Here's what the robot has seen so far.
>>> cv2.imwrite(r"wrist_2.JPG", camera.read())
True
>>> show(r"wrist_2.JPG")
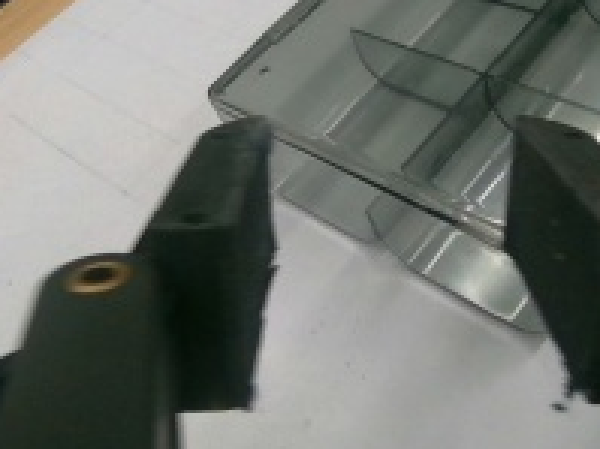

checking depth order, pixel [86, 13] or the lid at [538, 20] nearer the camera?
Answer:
The lid at [538, 20]
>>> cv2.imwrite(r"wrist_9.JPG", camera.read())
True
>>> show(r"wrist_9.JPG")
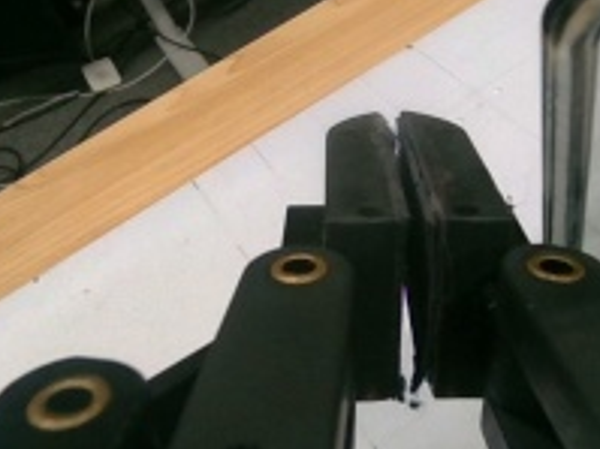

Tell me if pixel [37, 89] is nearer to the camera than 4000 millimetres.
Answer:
Yes
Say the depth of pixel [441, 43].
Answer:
304 millimetres
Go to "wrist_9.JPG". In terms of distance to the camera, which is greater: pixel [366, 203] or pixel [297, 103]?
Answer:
Pixel [297, 103]
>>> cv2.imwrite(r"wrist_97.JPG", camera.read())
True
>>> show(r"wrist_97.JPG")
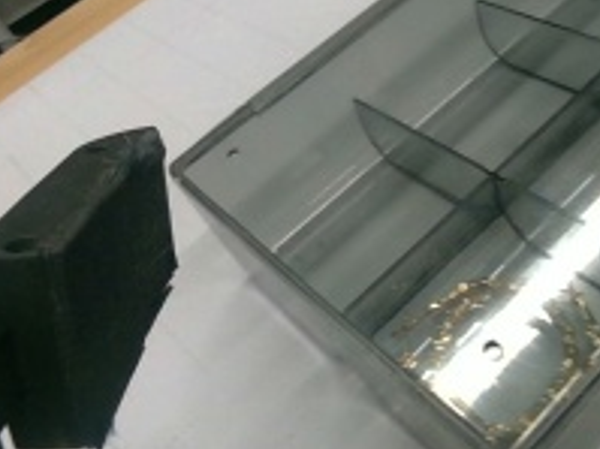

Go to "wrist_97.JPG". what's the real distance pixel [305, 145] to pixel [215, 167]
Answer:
32 millimetres
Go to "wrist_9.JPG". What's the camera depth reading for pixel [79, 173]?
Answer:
360 millimetres
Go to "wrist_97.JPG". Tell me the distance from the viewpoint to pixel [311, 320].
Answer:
169 millimetres
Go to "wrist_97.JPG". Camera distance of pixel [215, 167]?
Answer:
189 millimetres
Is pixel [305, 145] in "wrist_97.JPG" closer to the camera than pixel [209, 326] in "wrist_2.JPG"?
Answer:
No
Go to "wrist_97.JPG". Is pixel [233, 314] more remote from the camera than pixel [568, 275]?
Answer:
Yes
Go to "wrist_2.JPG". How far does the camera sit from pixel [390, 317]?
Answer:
196 millimetres
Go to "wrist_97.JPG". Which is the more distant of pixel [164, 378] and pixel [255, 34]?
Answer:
Pixel [255, 34]
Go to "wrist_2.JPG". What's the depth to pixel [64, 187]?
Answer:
283 millimetres
